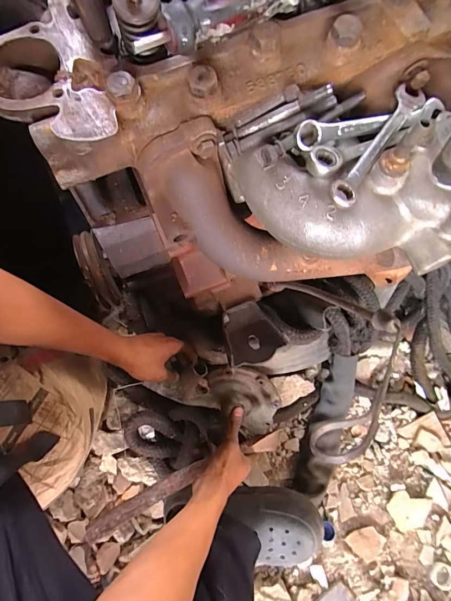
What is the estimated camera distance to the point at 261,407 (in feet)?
2.059

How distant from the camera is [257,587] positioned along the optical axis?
630 millimetres

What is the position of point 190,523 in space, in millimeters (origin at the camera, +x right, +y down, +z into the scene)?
(-40, 251, 403)

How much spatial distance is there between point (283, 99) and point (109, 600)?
0.416 metres

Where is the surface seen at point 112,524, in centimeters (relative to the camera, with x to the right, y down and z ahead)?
(-14.9, 29.4, 47.0)

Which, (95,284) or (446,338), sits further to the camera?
(446,338)

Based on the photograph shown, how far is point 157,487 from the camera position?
50.8 centimetres

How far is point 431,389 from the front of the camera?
2.385ft

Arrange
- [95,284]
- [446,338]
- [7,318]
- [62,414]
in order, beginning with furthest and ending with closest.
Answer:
[446,338] → [95,284] → [62,414] → [7,318]

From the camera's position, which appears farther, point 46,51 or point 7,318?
point 7,318

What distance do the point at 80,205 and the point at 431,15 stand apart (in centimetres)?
31.5

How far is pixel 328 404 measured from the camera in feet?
2.257

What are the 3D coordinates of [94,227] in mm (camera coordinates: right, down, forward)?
(-121, -67, 328)

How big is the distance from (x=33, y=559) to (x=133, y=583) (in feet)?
0.301

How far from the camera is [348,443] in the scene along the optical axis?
0.715m

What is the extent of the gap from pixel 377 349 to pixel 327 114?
1.934 feet

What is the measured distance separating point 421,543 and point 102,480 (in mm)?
606

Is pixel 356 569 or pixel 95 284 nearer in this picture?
pixel 95 284

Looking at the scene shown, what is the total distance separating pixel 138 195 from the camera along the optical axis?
0.336 metres

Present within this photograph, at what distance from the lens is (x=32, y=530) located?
13.08 inches

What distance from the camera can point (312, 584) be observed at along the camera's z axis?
638 millimetres

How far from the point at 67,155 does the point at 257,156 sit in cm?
14.0

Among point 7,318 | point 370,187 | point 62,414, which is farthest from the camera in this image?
point 62,414
